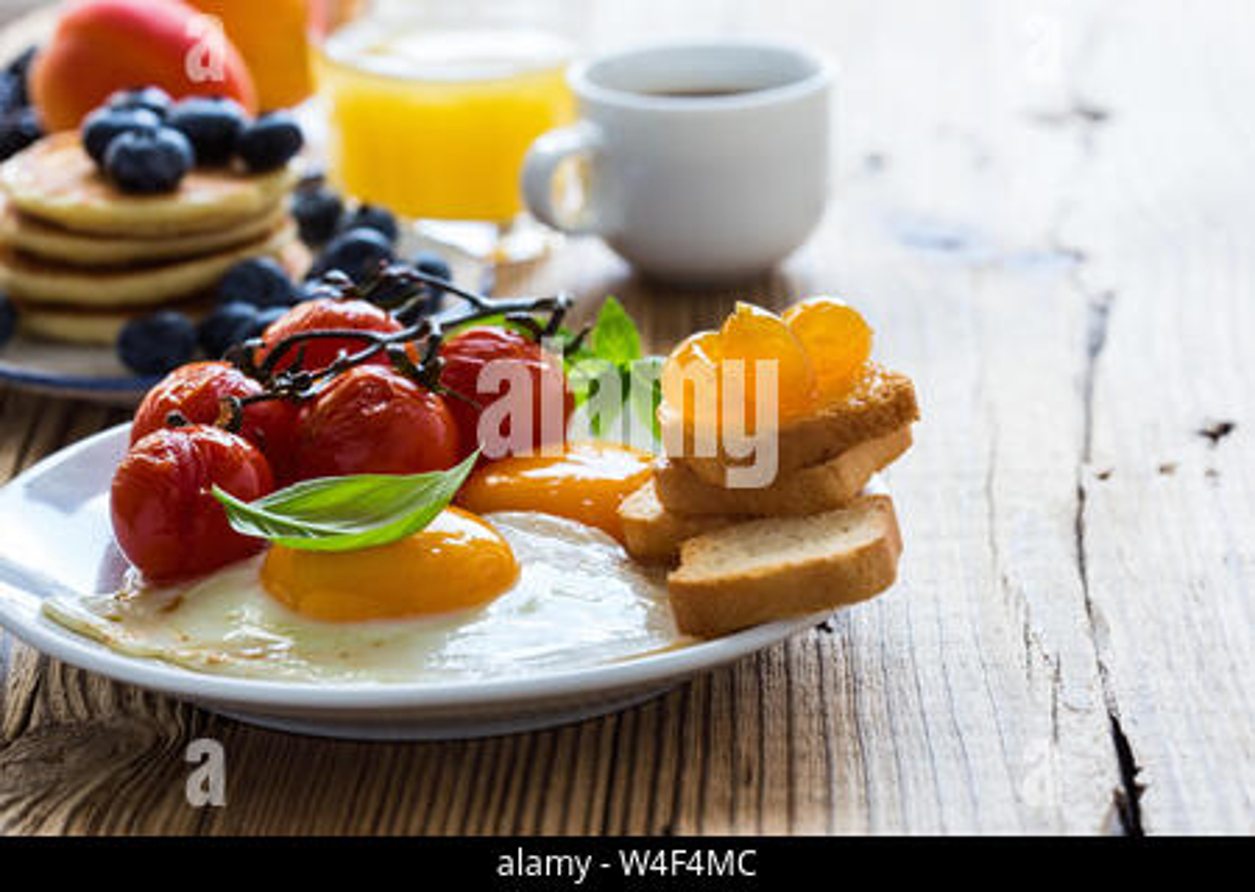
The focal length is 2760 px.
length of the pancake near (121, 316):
3 in.
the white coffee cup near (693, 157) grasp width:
3 in.
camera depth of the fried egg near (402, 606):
21 in.
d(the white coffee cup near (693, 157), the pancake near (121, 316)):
6 in.
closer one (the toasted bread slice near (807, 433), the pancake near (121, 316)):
The toasted bread slice.
